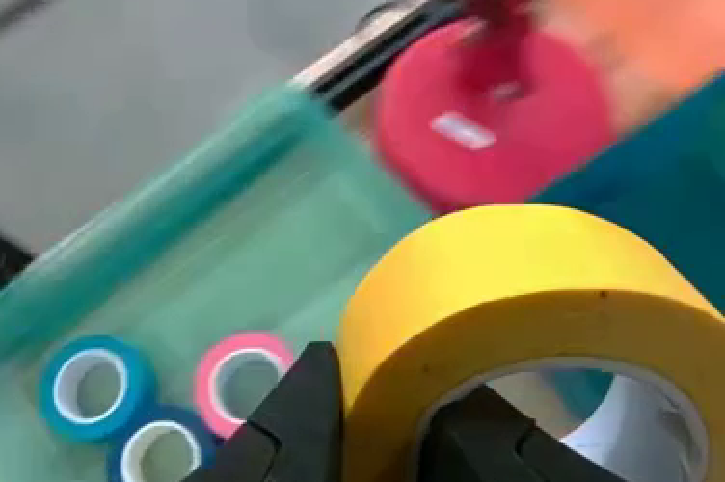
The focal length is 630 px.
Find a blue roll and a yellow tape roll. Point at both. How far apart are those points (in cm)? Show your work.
Blue roll: pixel (91, 351), depth ≈ 36.5 cm
Yellow tape roll: pixel (515, 284), depth ≈ 7.7 cm
Offset in the image plane ≈ 16.1 cm
Depth offset = 36.5 - 7.7 = 28.8 cm
Total distance = √(offset in the image plane² + depth offset²) = √(16.1² + 28.8²) = 33.0 cm
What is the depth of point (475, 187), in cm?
37.0
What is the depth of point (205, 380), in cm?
35.3
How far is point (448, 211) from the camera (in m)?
0.377
